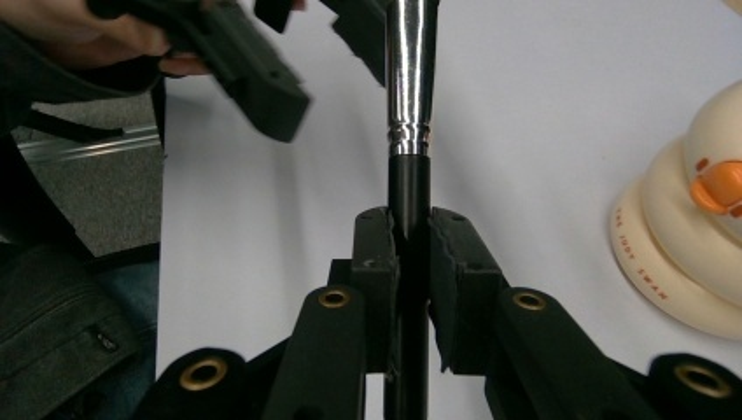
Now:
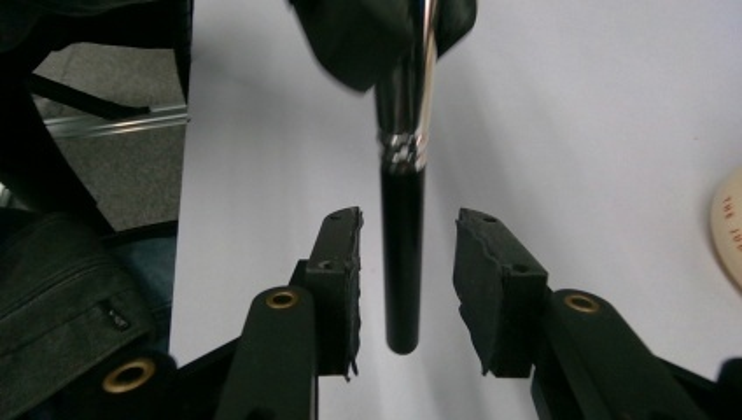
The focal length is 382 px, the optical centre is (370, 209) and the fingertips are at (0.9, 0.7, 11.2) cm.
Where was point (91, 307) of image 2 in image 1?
[80, 332]
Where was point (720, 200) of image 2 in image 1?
[614, 211]
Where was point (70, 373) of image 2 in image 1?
[64, 394]
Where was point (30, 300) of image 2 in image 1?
[21, 329]
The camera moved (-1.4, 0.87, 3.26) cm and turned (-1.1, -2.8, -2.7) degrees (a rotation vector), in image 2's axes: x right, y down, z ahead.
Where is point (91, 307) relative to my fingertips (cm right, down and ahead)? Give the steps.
Match in image 1: (80, 332)
Lens distortion: small
Without the rotation = (80, 332) rotated by (1.1, 2.8, 2.7) degrees = (105, 307)
Shift in x = 105 - 91 = 14 px
Pixels from centre = 105 - 370 = -265 px
Depth = (focal length · move right - pixels from centre · move ahead) / shift = (382 · (-1.4) - (-265) · 3.26) / 14 = (-534.8 - (-863.9)) / 14 = 329.1 / 14 = 23.5 cm
Right of the camera ≈ -17.3 cm
Down from the camera ≈ 6.1 cm
From the fingertips = (right, down, depth) - fingertips = (-17.3, 6.1, 23.5) - (0.9, 0.7, 11.2) = (-18.2, 5.4, 12.3) cm
Between the fingers? no
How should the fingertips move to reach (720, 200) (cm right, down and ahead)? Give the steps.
Match in image 1: (614, 211)
Lens distortion: small
Without the rotation = (614, 211) rotated by (1.1, 2.8, 2.7) degrees = (641, 216)
Shift in x = 641 - 720 = -79 px
Pixels from centre = 641 - 370 = 271 px
Depth = (focal length · move right - pixels from centre · move ahead) / shift = (382 · (-1.4) - 271 · 3.26) / (-79) = (-534.8 - 883.46) / (-79) = -1418.26 / (-79) = 18.0 cm
Right of the camera ≈ 16.7 cm
Down from the camera ≈ -0.4 cm
From the fingertips = (right, down, depth) - fingertips = (16.7, -0.4, 18.0) - (0.9, 0.7, 11.2) = (15.8, -1.1, 6.8) cm
Between the fingers? no
